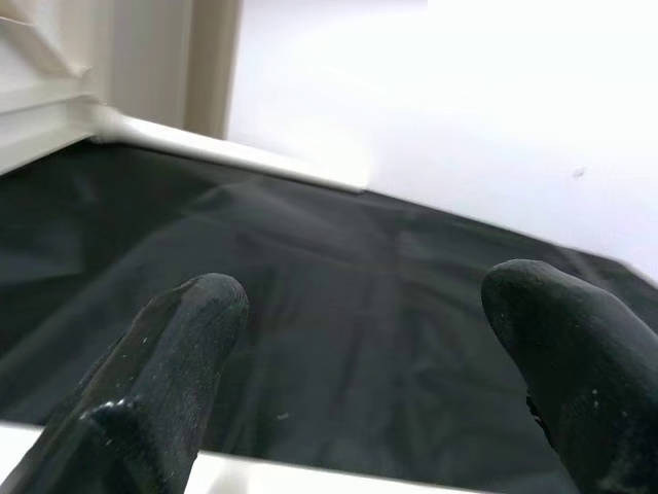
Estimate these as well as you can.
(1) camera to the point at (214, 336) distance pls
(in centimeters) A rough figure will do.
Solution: The point at (214, 336) sits about 8 centimeters away.
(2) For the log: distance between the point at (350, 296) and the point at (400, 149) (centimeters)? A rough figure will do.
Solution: That's roughly 33 centimeters.
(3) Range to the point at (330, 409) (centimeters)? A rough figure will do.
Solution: Maybe 24 centimeters.
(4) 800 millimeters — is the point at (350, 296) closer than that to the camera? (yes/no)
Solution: Yes.
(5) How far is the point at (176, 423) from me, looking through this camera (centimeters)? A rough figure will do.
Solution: About 7 centimeters from the camera.
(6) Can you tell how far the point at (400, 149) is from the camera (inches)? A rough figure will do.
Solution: Around 24 inches.
